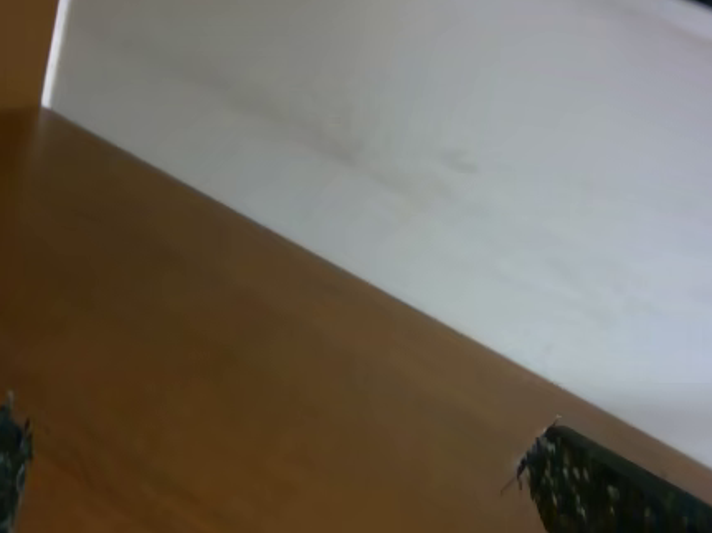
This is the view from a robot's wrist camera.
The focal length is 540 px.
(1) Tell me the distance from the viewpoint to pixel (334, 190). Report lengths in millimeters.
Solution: 627mm
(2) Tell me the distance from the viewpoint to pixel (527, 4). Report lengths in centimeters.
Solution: 53cm
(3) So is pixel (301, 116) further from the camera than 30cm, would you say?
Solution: Yes
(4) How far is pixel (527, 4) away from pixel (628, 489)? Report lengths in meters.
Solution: 0.54m
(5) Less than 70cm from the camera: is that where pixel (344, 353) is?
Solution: Yes
